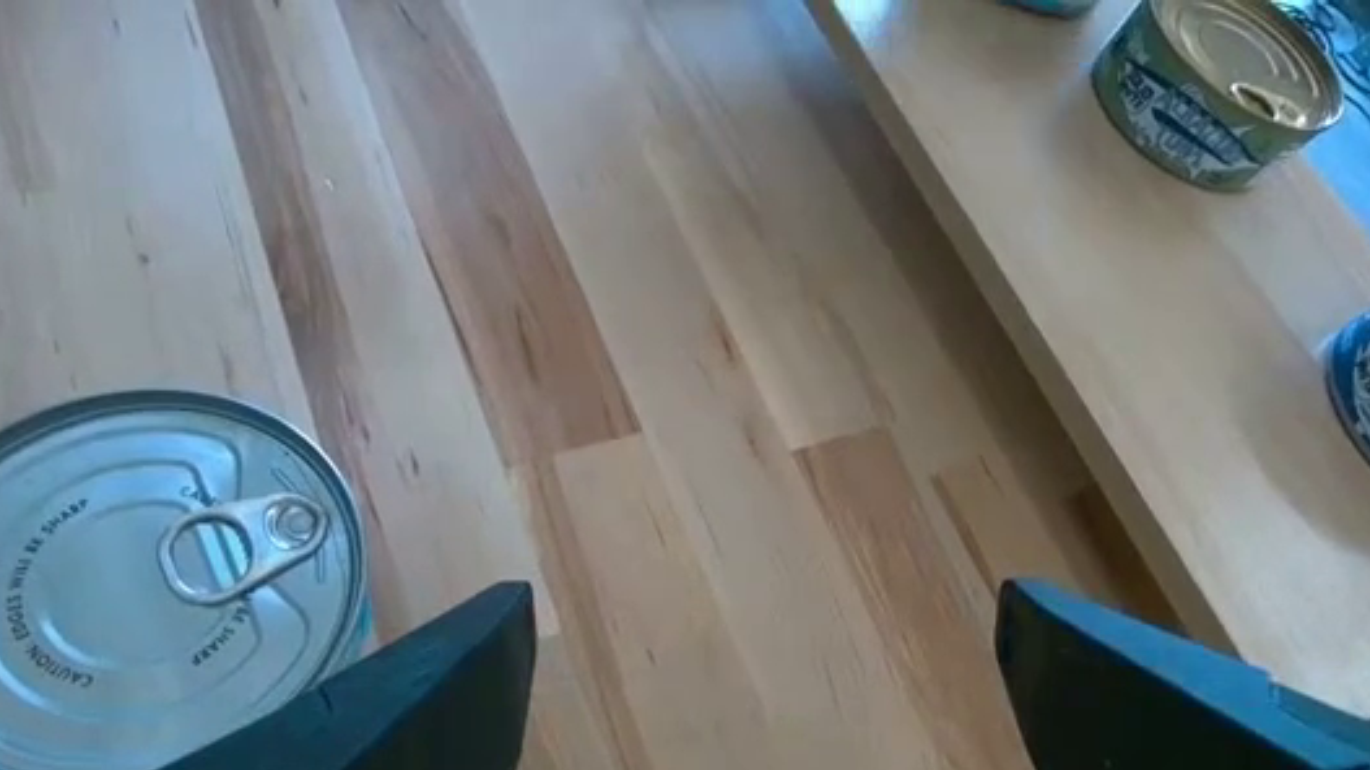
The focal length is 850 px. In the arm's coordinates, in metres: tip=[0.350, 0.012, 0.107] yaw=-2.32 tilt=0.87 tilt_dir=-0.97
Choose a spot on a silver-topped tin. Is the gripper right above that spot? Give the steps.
Silver-topped tin: at (113, 586)
Spot straight below the gripper: (618, 757)
Error right in the image ≈ -0.111 m
Error up in the image ≈ 0.022 m
Image right, in the arm's axes = (cos(yaw), sin(yaw)) = (cos(-2.32), sin(-2.32)) = (-0.681, -0.732)
Image up, in the arm's axes = (-sin(yaw), cos(yaw)) = (0.732, -0.681)
Move = error right × image right + error up × image up = -0.111 × (-0.681, -0.732) + 0.022 × (0.732, -0.681) = (0.092, 0.066) m
New position = tip + move = (0.350, 0.012) + (0.092, 0.066) = (0.442, 0.078) m
Distance to move = √(0.092² + 0.066²) = 0.113 m
Lined up (within 0.02 m)? 0.113 ≥ 0.02, so no
